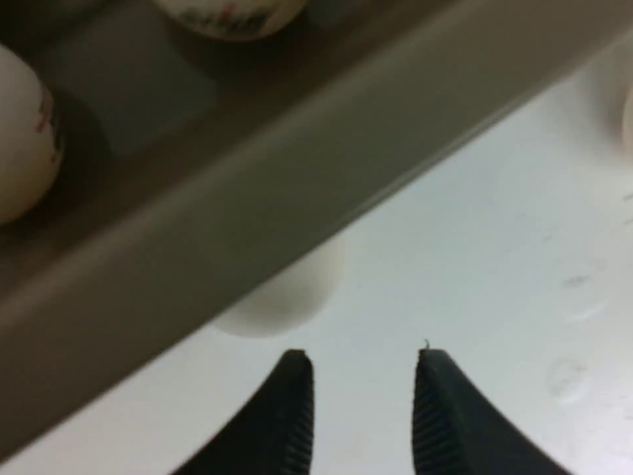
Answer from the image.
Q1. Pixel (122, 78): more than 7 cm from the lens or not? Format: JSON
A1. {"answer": true}

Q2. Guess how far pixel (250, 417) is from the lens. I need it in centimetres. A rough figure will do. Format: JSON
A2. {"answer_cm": 9}

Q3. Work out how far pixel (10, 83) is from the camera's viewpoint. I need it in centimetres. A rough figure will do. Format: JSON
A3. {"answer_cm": 12}

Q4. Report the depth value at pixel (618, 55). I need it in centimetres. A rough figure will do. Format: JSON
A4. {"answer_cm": 17}

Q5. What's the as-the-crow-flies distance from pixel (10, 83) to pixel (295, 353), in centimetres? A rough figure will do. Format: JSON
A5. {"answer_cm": 7}

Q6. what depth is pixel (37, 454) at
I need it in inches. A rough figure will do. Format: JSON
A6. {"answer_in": 6}

